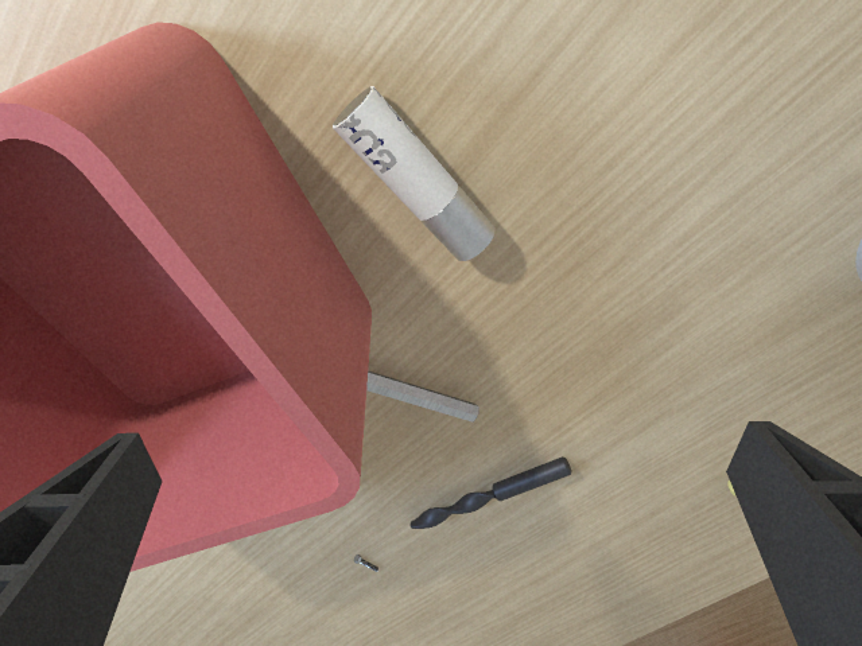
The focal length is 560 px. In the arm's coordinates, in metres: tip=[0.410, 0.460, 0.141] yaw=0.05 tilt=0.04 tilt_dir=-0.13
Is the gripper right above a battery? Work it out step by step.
Battery: pixel (414, 174)
Where the gripper would land: (423, 208)
Gap right in the picture ≈ -0.002 m
Gap up in the picture ≈ 0.012 m
Picture right, in the arm's axes = (cos(yaw), sin(yaw)) = (cos(0.05), sin(0.05)) = (0.999, 0.050)
Picture up, in the arm's axes = (-sin(yaw), cos(yaw)) = (-0.050, 0.999)
Move = gap right · picture right + gap up · picture up = -0.002 · (0.999, 0.050) + 0.012 · (-0.050, 0.999) = (-0.003, 0.012) m
Goal = tip + move = (0.410, 0.460) + (-0.003, 0.012) = (0.407, 0.472) m
Distance to move = √((-0.003)² + 0.012²) = 0.012 m
Lined up (within 0.02 m)? 0.012 < 0.02, so yes
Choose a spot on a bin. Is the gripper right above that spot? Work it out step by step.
Bin: pixel (134, 325)
Where the gripper would land: (423, 208)
Gap right in the picture ≈ -0.122 m
Gap up in the picture ≈ -0.054 m
Picture right, in the arm's axes = (cos(yaw), sin(yaw)) = (cos(0.05), sin(0.05)) = (0.999, 0.050)
Picture up, in the arm's axes = (-sin(yaw), cos(yaw)) = (-0.050, 0.999)
Move = gap right · picture right + gap up · picture up = -0.122 · (0.999, 0.050) + (-0.054) · (-0.050, 0.999) = (-0.119, -0.060) m
Goal = tip + move = (0.410, 0.460) + (-0.119, -0.060) = (0.291, 0.400) m
Distance to move = √((-0.119)² + (-0.060)²) = 0.133 m
Lined up (within 0.02 m)? 0.133 ≥ 0.02, so no
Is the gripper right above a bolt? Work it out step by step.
Bolt: pixel (365, 563)
Where the gripper would land: (423, 208)
Gap right in the picture ≈ -0.044 m
Gap up in the picture ≈ -0.245 m
Picture right, in the arm's axes = (cos(yaw), sin(yaw)) = (cos(0.05), sin(0.05)) = (0.999, 0.050)
Picture up, in the arm's axes = (-sin(yaw), cos(yaw)) = (-0.050, 0.999)
Move = gap right · picture right + gap up · picture up = -0.044 · (0.999, 0.050) + (-0.245) · (-0.050, 0.999) = (-0.032, -0.247) m
Goal = tip + move = (0.410, 0.460) + (-0.032, -0.247) = (0.378, 0.213) m
Distance to move = √((-0.032)² + (-0.247)²) = 0.249 m
Lined up (within 0.02 m)? 0.249 ≥ 0.02, so no
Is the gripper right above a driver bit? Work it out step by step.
Driver bit: pixel (422, 397)
Where the gripper would land: (423, 208)
Gap right in the picture ≈ -0.004 m
Gap up in the picture ≈ -0.100 m
Picture right, in the arm's axes = (cos(yaw), sin(yaw)) = (cos(0.05), sin(0.05)) = (0.999, 0.050)
Picture up, in the arm's axes = (-sin(yaw), cos(yaw)) = (-0.050, 0.999)
Move = gap right · picture right + gap up · picture up = -0.004 · (0.999, 0.050) + (-0.100) · (-0.050, 0.999) = (0.001, -0.100) m
Goal = tip + move = (0.410, 0.460) + (0.001, -0.100) = (0.411, 0.360) m
Distance to move = √(0.001² + (-0.100)²) = 0.100 m
Lined up (within 0.02 m)? 0.100 ≥ 0.02, so no
